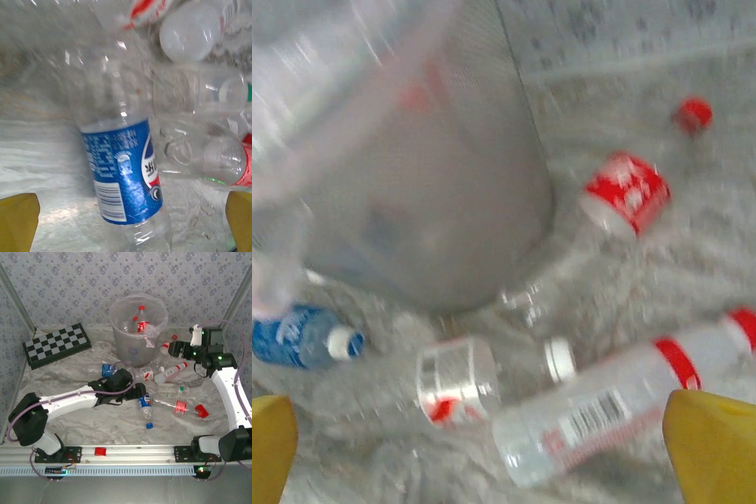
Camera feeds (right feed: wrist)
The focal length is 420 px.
How far apart are the jaw tips and the small blue bottle near column 299, row 336? Give it in centimeters. Round it.

~35 centimeters

How far in front of the end effector tip, along its axis, is the white-capped bottle near column 463, row 383? Give it in centimeters. Round it.

~17 centimeters

In this image, is the barcoded bottle near column 613, row 410 less than 11 centimeters from the tips of the fingers? Yes or no?

No

Side offset from my fingertips to the white-capped bottle near column 463, row 383? Give it in centimeters. Round it.

1 centimeter to the left

